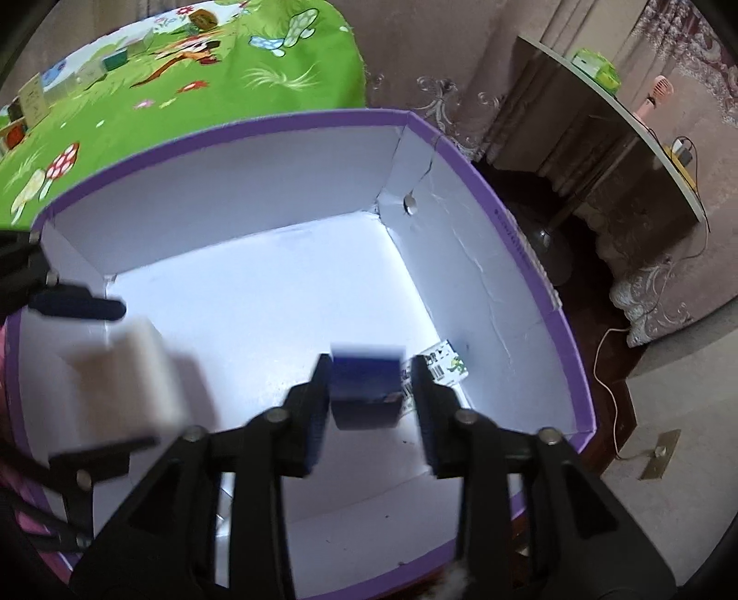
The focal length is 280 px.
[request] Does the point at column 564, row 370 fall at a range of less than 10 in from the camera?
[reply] yes
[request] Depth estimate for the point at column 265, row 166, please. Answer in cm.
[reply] 18.3
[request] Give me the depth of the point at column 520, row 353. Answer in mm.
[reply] 163
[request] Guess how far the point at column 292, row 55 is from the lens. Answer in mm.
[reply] 212
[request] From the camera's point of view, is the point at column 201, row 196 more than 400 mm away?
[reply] no
